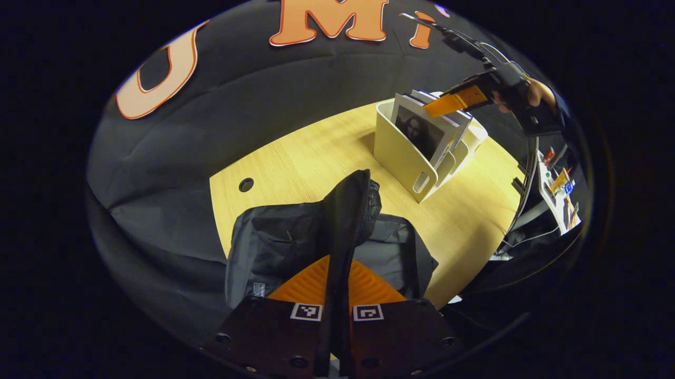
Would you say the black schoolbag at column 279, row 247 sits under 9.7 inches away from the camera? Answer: no
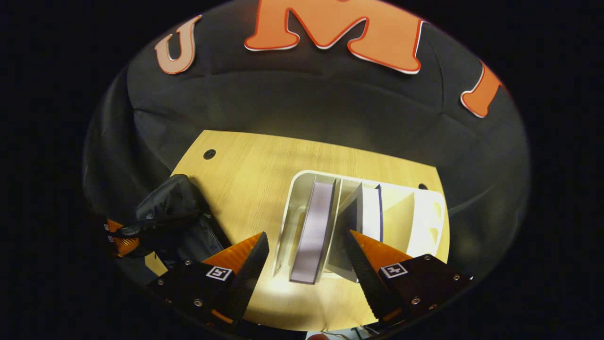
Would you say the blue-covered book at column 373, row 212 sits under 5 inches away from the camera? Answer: no
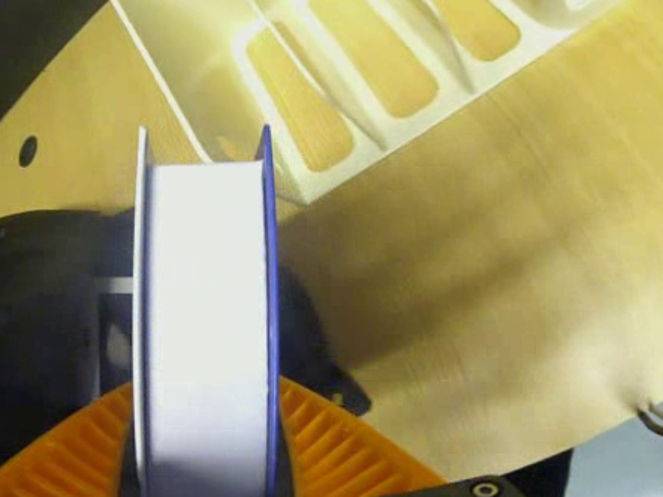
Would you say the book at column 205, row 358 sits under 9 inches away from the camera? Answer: yes
